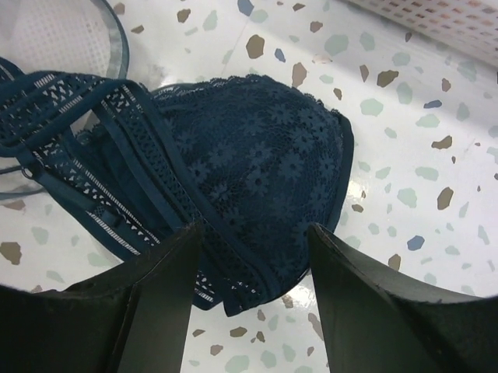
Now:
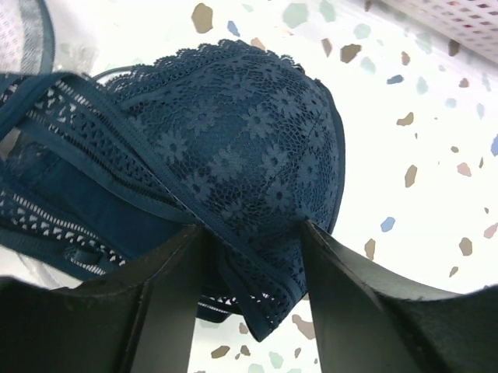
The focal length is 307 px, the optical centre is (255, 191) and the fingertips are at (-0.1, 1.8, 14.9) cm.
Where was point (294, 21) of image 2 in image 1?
[335, 49]
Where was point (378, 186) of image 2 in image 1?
[408, 204]
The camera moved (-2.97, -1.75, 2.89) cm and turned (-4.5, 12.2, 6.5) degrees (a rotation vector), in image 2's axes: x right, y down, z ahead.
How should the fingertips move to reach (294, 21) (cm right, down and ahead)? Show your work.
In image 1: (335, 49)
Lens distortion: small
With the camera's turn undone = (335, 49) rotated by (4.5, -12.2, -6.5) degrees = (252, 18)
Disparity in x = 252 - 294 = -42 px
Pixels from centre = 252 - 255 = -3 px
Depth = (focal length * move right - pixels from centre * move ahead) / disparity = (307 * (-2.97) - (-3) * 2.89) / (-42) = (-911.79 - (-8.67)) / (-42) = -903.12 / (-42) = 21.5 cm
Right of the camera = (x - centre x) * depth / focal length = (294 - 255) * 21.5 / 307 = 2.7 cm
Down from the camera = (y - centre y) * depth / focal length = (21 - 191) * 21.5 / 307 = -11.9 cm
From the fingertips = (right, down, depth) - fingertips = (2.7, -11.9, 21.5) - (-0.1, 1.8, 14.9) = (2.8, -13.7, 6.6) cm
Would the fingertips close on that exact spot? no
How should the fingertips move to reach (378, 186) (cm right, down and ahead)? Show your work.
In image 1: (408, 204)
Lens distortion: small
With the camera's turn undone = (408, 204) rotated by (4.5, -12.2, -6.5) degrees = (333, 167)
Disparity in x = 333 - 378 = -45 px
Pixels from centre = 333 - 255 = 78 px
Depth = (focal length * move right - pixels from centre * move ahead) / disparity = (307 * (-2.97) - 78 * 2.89) / (-45) = (-911.79 - 225.42) / (-45) = -1137.21 / (-45) = 25.3 cm
Right of the camera = (x - centre x) * depth / focal length = (378 - 255) * 25.3 / 307 = 10.1 cm
Down from the camera = (y - centre y) * depth / focal length = (186 - 191) * 25.3 / 307 = -0.4 cm
From the fingertips = (right, down, depth) - fingertips = (10.1, -0.4, 25.3) - (-0.1, 1.8, 14.9) = (10.2, -2.2, 10.4) cm
Would the fingertips close on that exact spot? no
